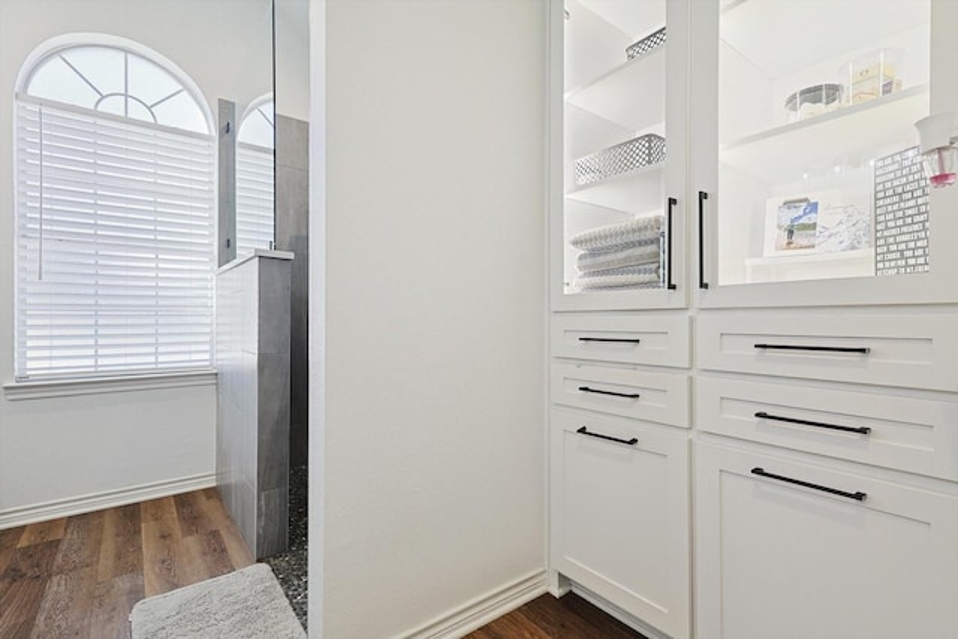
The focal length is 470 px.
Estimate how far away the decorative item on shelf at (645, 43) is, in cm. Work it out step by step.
Endpoints: (626, 55), (666, 33)
True span ≈ 14.1 cm
Span in pixels = √((666 - 626)² + (55 - 33)²) = 46 px
Distance from the camera = focal length · true span / span in pixels = 470 · 14.1 / 46 = 144.1 cm
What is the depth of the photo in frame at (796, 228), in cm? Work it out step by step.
Endpoints: (791, 196), (791, 252)
True span ≈ 14.3 cm
Span in pixels = 252 - 196 = 56 px
Distance from the camera = focal length · true span / span in pixels = 470 · 14.3 / 56 = 120.0 cm
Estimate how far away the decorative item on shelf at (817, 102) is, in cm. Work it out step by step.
Endpoints: (784, 109), (844, 90)
True span ≈ 15.7 cm
Span in pixels = √((844 - 784)² + (109 - 90)²) = 63 px
Distance from the camera = focal length · true span / span in pixels = 470 · 15.7 / 63 = 117.1 cm
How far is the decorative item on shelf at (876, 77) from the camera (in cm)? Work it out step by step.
Endpoints: (844, 80), (902, 80)
True span ≈ 13.0 cm
Span in pixels = 902 - 844 = 58 px
Distance from the camera = focal length · true span / span in pixels = 470 · 13.0 / 58 = 105.3 cm
